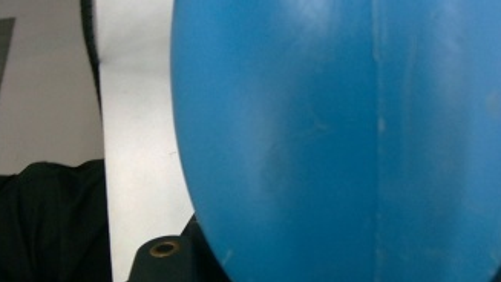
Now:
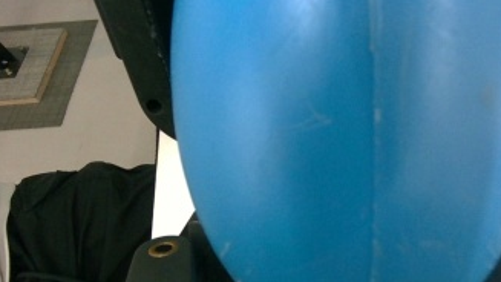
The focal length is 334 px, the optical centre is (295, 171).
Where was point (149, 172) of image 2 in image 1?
[98, 166]
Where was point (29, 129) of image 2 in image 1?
out of view
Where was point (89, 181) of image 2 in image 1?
[33, 182]
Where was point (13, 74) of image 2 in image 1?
out of view
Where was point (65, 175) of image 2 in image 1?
[3, 179]
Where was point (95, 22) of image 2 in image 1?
[12, 20]
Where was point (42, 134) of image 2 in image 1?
out of view
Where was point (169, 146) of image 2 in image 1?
[114, 132]
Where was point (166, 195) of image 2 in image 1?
[118, 180]
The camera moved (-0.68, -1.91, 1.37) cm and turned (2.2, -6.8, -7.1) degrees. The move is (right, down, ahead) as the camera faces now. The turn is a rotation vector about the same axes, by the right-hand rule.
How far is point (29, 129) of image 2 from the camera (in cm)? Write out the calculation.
Match in image 1: out of view, so can't triangulate
Depth by eye: about 126.0 cm
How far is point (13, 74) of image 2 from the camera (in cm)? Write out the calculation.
Match in image 1: out of view, so can't triangulate
Depth by eye: about 139.7 cm
